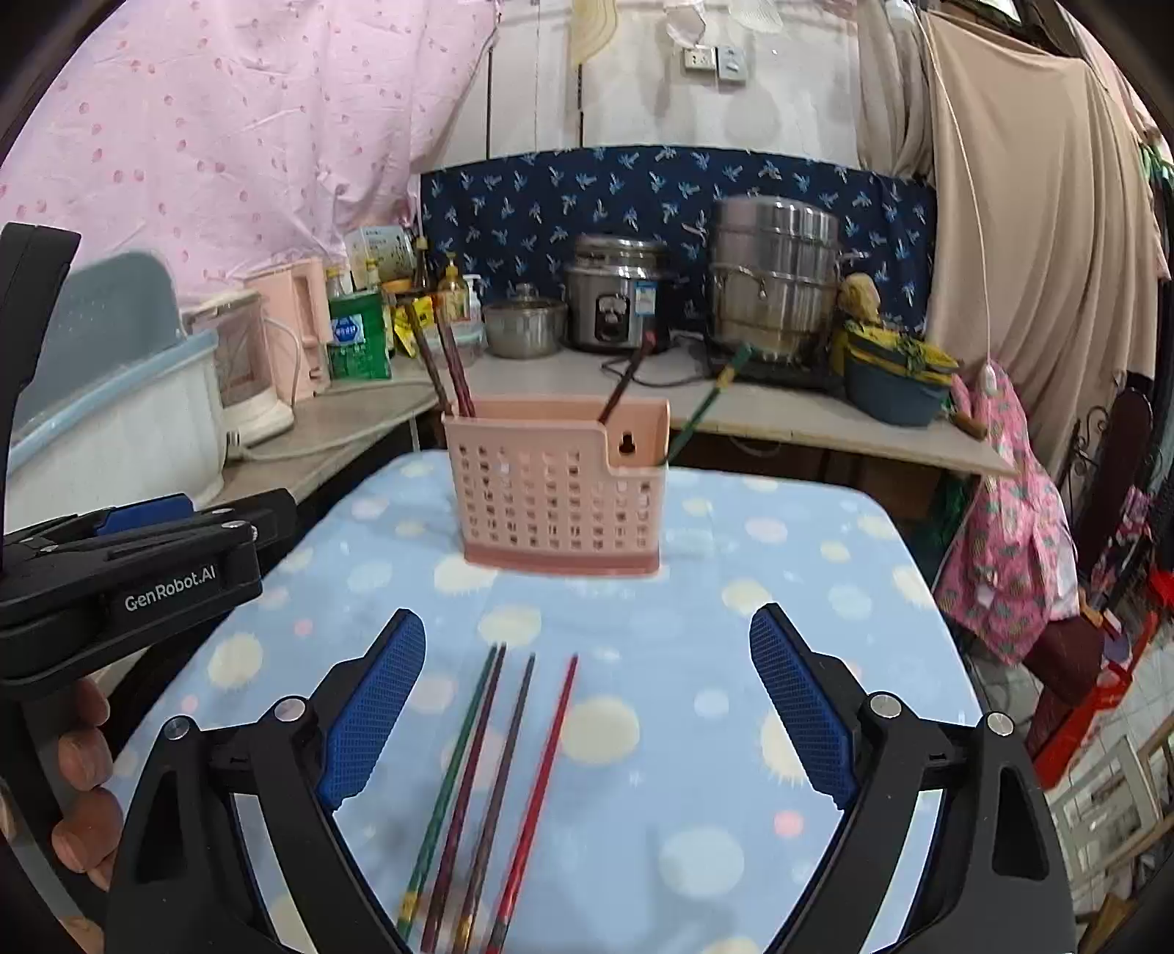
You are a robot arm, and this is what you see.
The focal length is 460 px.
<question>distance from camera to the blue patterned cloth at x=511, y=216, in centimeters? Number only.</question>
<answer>108.2</answer>
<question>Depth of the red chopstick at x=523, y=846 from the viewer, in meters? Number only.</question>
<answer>0.198</answer>
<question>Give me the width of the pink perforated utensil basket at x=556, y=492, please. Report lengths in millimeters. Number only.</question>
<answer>179</answer>
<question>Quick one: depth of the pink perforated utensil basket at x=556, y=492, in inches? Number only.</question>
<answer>14.7</answer>
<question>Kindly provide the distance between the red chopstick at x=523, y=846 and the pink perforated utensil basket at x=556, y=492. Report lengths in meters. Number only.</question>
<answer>0.266</answer>
